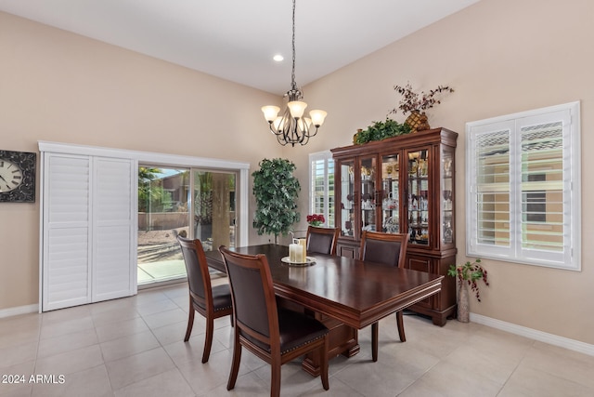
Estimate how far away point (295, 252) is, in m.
2.609
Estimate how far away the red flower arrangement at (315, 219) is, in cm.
313.3
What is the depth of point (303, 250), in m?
2.623
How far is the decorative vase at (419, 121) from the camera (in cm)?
353.7
